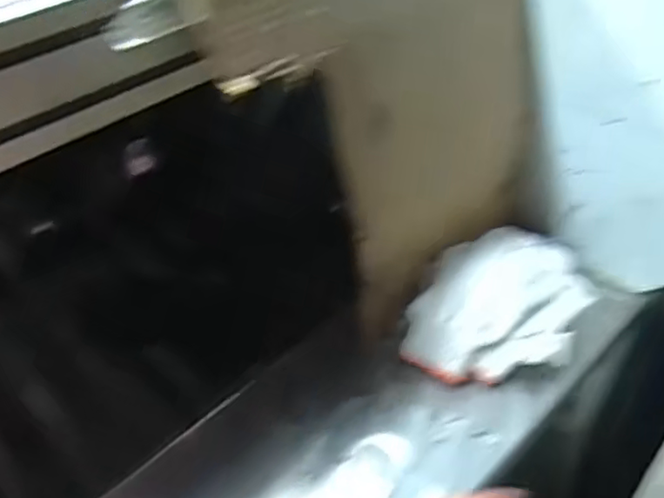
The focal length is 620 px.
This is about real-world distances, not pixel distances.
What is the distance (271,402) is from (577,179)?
406 mm

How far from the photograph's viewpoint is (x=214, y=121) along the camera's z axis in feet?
3.264

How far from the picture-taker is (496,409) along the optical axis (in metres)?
0.590

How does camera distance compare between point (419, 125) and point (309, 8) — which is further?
point (419, 125)

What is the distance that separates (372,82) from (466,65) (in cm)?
11.1

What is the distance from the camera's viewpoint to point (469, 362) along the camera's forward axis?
600 millimetres

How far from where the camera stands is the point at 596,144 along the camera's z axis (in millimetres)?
635

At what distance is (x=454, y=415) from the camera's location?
58.8 centimetres

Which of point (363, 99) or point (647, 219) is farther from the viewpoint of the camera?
point (647, 219)

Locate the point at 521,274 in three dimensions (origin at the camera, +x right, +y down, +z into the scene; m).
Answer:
(0.186, 0.025, 0.606)

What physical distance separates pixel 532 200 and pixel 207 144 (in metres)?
0.529

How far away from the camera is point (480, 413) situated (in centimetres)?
58.9

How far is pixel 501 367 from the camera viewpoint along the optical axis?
59.9cm

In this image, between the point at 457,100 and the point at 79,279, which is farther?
the point at 79,279

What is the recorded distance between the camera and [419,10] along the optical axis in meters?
0.485

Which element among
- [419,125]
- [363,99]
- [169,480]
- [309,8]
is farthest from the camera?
[169,480]

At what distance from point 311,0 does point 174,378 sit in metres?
0.528

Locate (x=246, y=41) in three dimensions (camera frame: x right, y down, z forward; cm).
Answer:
(-5.7, -13.9, 41.6)

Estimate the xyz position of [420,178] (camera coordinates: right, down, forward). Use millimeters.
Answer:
(82, -65, 572)

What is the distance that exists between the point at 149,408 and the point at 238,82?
507mm

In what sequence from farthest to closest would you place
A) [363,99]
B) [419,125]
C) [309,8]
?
[419,125] → [363,99] → [309,8]

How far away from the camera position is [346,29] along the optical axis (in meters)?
0.454

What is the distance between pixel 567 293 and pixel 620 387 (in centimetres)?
29.9
